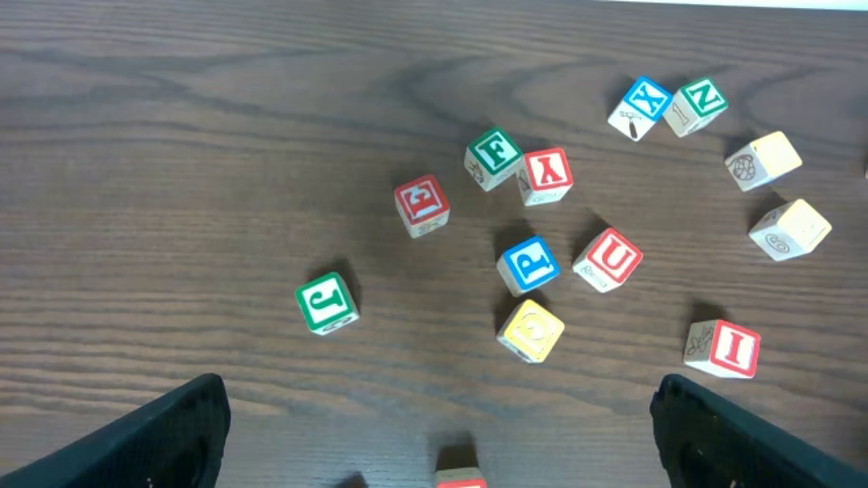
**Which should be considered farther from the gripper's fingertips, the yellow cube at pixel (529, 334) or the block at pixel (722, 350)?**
the block

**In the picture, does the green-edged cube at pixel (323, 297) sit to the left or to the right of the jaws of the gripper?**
left

